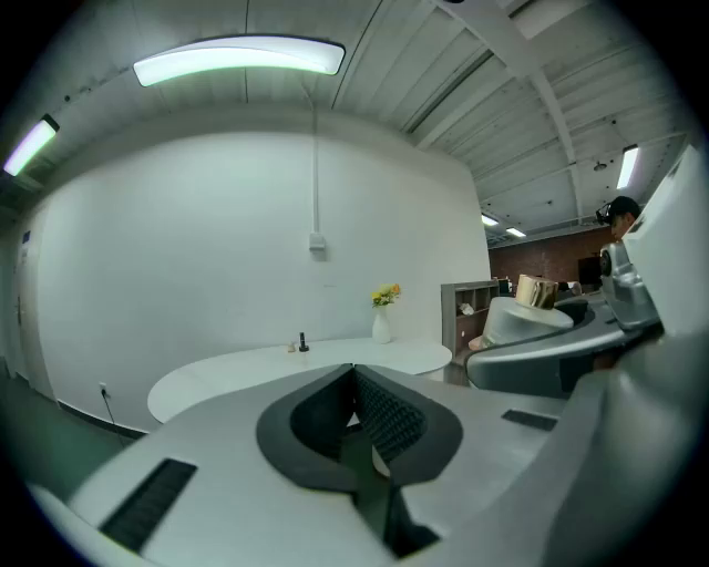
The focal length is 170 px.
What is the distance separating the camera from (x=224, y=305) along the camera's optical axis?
2.441ft

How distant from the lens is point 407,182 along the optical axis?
1245mm

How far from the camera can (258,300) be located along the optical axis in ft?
2.68

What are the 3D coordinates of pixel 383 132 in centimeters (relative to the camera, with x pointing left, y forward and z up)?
(-26.0, 119.7, 137.4)

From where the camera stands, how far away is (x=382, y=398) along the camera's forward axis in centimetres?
7.5

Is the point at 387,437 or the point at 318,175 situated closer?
the point at 387,437

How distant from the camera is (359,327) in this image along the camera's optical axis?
40.50 inches

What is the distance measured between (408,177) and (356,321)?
124.9 centimetres

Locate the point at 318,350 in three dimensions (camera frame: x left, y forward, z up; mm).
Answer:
(180, 781, -330)

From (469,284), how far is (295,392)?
163.2 centimetres

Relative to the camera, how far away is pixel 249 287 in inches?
31.51

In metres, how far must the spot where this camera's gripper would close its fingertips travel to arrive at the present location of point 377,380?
0.03

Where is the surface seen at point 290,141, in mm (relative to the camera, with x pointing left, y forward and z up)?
(437, 891, 971)

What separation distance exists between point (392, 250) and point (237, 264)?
968 millimetres

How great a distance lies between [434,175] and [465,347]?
1.69m

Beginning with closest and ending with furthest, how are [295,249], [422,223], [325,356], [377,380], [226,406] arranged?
[226,406] < [377,380] < [325,356] < [295,249] < [422,223]

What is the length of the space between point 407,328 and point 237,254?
1.18 meters

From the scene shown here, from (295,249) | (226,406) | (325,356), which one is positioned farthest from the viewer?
(295,249)

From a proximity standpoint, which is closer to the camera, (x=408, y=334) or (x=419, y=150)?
(x=408, y=334)

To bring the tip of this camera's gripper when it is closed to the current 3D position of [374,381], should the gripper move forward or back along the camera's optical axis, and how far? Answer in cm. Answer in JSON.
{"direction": "back", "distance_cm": 2.6}

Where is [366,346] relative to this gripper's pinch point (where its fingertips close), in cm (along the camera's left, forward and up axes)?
(-4.8, 70.9, -26.5)

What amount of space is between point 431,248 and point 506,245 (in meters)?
5.54

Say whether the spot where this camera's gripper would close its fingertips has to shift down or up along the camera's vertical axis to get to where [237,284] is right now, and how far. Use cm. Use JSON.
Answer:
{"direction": "up", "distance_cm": 5.1}

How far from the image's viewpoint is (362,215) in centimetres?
106.7

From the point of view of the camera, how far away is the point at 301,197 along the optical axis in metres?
0.92

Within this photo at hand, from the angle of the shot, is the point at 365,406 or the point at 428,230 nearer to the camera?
the point at 365,406

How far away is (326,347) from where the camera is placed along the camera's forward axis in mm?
830
